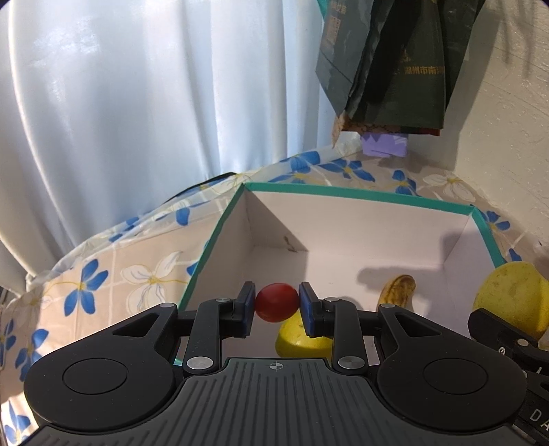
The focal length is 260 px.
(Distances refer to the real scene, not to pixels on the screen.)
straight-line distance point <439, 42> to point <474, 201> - 32.7 cm
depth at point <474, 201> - 39.7 cm
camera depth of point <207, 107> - 42.3 cm
